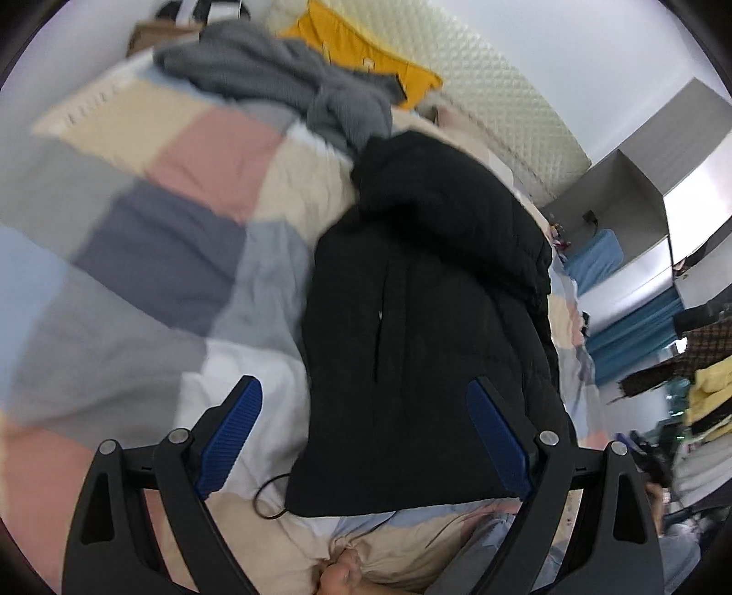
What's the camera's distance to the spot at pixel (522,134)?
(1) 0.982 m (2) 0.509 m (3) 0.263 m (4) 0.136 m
(1)
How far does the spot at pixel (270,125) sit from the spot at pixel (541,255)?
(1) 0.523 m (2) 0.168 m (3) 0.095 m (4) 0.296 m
(1)
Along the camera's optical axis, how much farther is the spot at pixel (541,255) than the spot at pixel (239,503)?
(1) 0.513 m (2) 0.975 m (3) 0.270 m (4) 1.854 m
(3)
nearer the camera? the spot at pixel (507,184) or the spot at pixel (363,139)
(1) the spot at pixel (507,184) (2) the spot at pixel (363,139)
(2)
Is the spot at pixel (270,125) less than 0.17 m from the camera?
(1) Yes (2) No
(2)
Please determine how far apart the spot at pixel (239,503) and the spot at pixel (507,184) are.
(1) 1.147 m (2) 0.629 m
(1)
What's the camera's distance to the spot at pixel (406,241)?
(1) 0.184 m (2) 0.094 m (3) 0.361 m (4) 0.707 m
(3)
